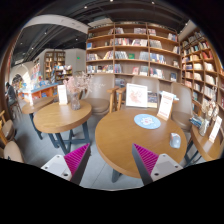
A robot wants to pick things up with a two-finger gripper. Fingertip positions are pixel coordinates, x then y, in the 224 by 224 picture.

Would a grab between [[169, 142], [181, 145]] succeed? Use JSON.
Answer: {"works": true}

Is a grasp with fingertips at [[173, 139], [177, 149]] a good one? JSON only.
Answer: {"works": false, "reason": "finger_hits_object"}

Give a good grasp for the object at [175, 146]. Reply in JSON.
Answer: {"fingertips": [[169, 142], [180, 143]]}

